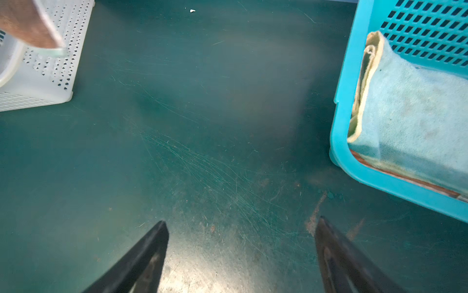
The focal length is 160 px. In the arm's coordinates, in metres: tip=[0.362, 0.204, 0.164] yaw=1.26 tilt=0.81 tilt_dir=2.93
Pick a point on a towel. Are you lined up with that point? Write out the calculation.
Towel: at (408, 132)
Spot straight below the gripper: (244, 211)
Gap right in the image ~ 0.209 m
Gap up in the image ~ 0.086 m
Image right, in the arm's axes = (cos(yaw), sin(yaw)) = (cos(1.26), sin(1.26)) = (0.306, 0.952)
Image up, in the arm's axes = (-sin(yaw), cos(yaw)) = (-0.952, 0.306)
Move = gap right * image right + gap up * image up = 0.209 * (0.306, 0.952) + 0.086 * (-0.952, 0.306) = (-0.018, 0.225) m
New position = tip + move = (0.362, 0.204) + (-0.018, 0.225) = (0.344, 0.429) m
Length of the move = sqrt((-0.018)**2 + 0.225**2) = 0.226 m
Lined up (within 0.02 m)? 0.226 >= 0.02, so no
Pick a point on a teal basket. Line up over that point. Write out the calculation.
Teal basket: at (423, 27)
Spot straight below the gripper: (244, 211)
Gap right in the image ~ 0.255 m
Gap up in the image ~ 0.220 m
Image right, in the arm's axes = (cos(yaw), sin(yaw)) = (cos(1.26), sin(1.26)) = (0.306, 0.952)
Image up, in the arm's axes = (-sin(yaw), cos(yaw)) = (-0.952, 0.306)
Move = gap right * image right + gap up * image up = 0.255 * (0.306, 0.952) + 0.220 * (-0.952, 0.306) = (-0.131, 0.310) m
New position = tip + move = (0.362, 0.204) + (-0.131, 0.310) = (0.231, 0.514) m
Length of the move = sqrt((-0.131)**2 + 0.310**2) = 0.337 m
Already lined up (within 0.02 m)? 0.337 >= 0.02, so no
